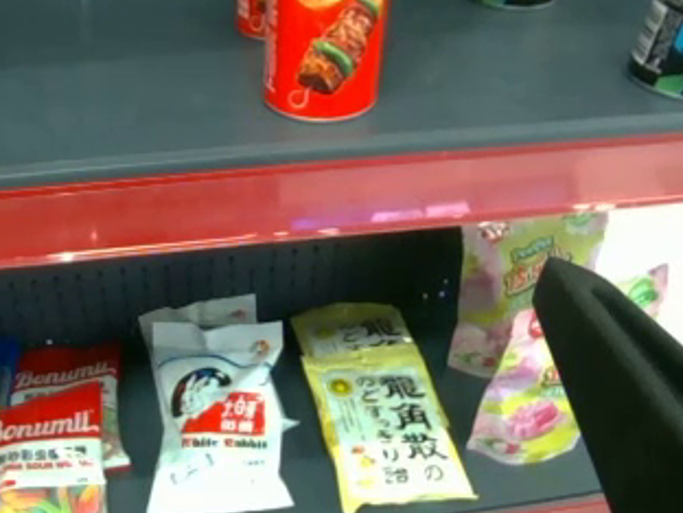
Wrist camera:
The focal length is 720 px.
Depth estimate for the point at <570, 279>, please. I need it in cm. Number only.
12.7
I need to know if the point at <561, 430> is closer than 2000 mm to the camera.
yes
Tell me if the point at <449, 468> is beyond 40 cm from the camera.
yes
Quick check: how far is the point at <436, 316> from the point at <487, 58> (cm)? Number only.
54.1
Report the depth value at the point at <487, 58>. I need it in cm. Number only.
51.9
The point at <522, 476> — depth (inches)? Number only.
36.7
